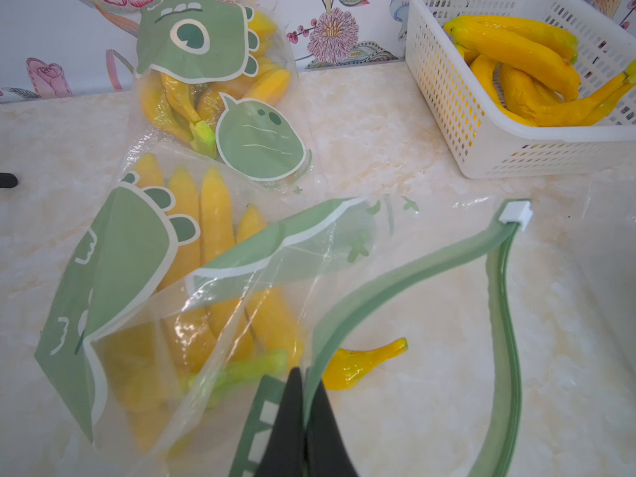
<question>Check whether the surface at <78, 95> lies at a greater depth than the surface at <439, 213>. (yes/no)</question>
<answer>Yes</answer>
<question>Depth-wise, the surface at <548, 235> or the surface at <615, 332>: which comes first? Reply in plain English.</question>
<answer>Between the surface at <548, 235> and the surface at <615, 332>, the one closer to the camera is the surface at <615, 332>.</answer>
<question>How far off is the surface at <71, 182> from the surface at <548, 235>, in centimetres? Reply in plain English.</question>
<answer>The 3D distance between the surface at <548, 235> and the surface at <71, 182> comes to 57.0 centimetres.</answer>
